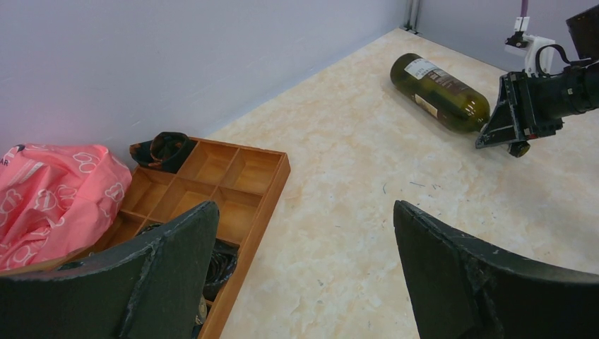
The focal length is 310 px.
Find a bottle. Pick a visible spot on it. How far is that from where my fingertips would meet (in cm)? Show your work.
Where the fingertips would meet: pixel (304, 209), depth ≈ 14.9 cm
Bottle: pixel (441, 94), depth ≈ 55.3 cm
Ahead = object depth - fingertip depth = 55.3 - 14.9 = 40.4 cm
Right of the fingertips ≈ 25.0 cm
Down from the fingertips ≈ -15.5 cm
Straight-line distance = √(ahead² + right² + down²) = √(40.4² + 25.0² + (-15.5)²) = 50.0 cm
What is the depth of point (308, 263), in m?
0.445
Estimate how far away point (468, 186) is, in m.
0.491
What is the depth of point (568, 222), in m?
0.434
